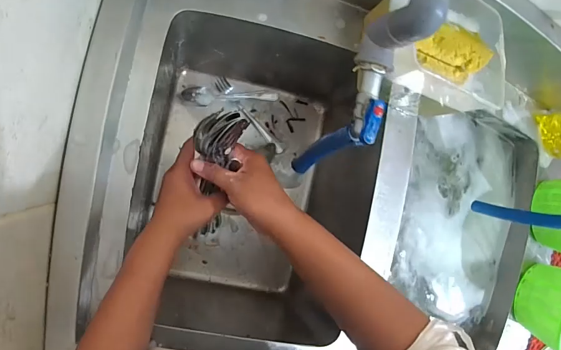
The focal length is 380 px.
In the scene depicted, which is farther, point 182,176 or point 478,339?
point 478,339

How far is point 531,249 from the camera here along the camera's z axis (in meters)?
0.605

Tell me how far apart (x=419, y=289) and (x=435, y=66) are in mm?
384

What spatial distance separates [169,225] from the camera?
37.6cm

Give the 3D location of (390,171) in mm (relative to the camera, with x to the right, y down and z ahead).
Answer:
(151, -8, 512)

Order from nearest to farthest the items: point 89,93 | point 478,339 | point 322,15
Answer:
point 89,93 → point 322,15 → point 478,339

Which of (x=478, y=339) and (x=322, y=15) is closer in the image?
(x=322, y=15)

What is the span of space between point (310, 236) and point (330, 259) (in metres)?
0.029

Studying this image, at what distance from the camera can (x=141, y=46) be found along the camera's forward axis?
1.419 ft

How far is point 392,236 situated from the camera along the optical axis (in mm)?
515

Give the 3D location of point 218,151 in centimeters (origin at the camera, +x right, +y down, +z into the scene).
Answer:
(-6.5, -2.6, 40.9)

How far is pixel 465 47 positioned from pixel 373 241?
0.280m

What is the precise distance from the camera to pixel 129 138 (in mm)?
426

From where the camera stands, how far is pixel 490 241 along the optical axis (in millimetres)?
646

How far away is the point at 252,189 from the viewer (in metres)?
0.376

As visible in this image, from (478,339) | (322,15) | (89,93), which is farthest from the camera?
(478,339)

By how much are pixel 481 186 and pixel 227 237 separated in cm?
49.6

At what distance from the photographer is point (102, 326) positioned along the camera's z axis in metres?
0.306

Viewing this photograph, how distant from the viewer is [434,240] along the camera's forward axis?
1.996 feet

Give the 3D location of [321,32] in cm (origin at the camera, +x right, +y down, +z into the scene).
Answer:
(6.1, -19.2, 48.9)

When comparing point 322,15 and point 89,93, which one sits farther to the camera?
point 322,15

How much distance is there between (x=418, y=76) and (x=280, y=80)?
31.6cm

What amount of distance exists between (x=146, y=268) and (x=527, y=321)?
66.1 cm
